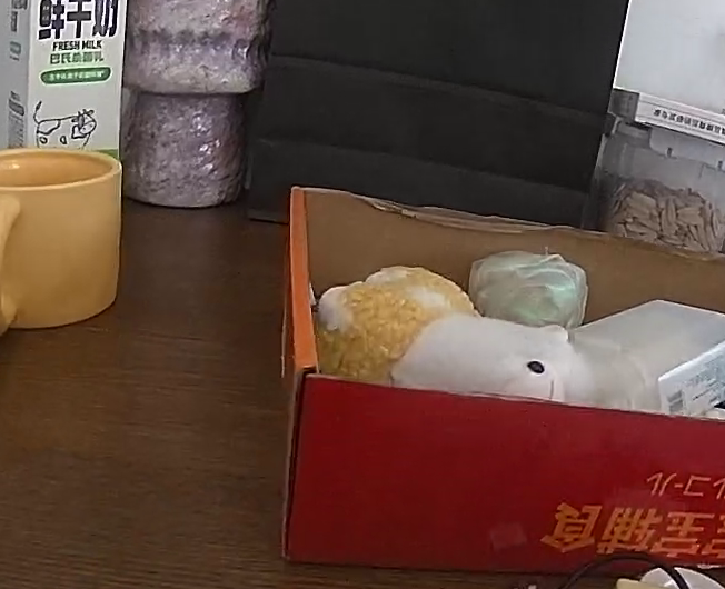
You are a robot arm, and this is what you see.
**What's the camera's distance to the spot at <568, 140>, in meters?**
roughly 0.605 meters

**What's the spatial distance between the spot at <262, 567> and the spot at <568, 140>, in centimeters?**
roughly 44.2 centimeters

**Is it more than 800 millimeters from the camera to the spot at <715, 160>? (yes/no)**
no

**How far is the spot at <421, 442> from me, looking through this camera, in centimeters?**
roughly 24.6 centimeters

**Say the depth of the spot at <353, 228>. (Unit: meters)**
roughly 0.454 meters

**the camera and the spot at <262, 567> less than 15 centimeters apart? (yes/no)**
no

